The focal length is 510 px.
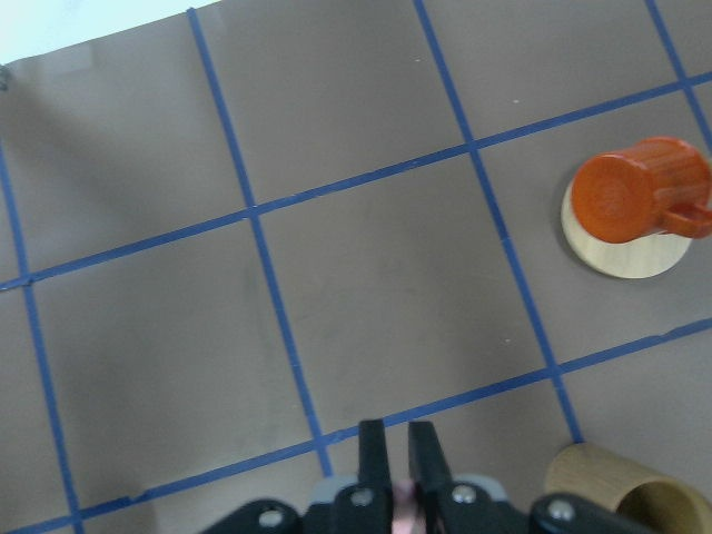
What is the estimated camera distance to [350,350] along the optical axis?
50.7cm

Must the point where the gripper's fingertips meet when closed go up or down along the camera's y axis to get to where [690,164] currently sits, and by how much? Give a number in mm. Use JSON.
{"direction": "up", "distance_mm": 130}

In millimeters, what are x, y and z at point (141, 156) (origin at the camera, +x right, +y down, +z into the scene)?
(-233, -113, 541)

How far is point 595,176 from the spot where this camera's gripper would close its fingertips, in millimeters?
300

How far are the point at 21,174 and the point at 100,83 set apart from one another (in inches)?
5.00

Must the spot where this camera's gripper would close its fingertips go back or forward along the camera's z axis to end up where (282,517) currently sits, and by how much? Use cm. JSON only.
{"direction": "back", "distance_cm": 5.6}

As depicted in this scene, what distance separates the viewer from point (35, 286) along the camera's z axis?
526 mm

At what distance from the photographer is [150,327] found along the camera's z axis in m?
0.516

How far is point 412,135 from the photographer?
535 mm

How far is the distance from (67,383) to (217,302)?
0.169m

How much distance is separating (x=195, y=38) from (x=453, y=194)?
1.071ft

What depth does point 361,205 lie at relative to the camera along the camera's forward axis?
20.73 inches

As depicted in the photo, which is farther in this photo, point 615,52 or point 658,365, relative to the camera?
point 615,52

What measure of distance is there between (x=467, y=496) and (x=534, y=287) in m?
0.425

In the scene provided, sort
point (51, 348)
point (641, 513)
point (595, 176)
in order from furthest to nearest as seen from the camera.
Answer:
1. point (51, 348)
2. point (641, 513)
3. point (595, 176)

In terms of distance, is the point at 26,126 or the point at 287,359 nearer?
the point at 287,359

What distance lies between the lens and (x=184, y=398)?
1.658 ft

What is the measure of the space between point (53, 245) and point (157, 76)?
0.209m

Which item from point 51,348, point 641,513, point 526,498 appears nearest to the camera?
point 641,513

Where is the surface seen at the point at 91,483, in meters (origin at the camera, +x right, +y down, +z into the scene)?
(-0.263, 0.214, 0.498)

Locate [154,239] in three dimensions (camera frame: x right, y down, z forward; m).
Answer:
(-0.214, -0.024, 0.529)

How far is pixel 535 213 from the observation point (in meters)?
0.520

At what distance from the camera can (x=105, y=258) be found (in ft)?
1.730

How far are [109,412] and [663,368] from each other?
54.2 centimetres

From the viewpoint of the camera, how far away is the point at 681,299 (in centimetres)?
50.4

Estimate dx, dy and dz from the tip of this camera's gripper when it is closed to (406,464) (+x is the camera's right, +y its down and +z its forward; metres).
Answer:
(0.031, 0.132, 0.331)
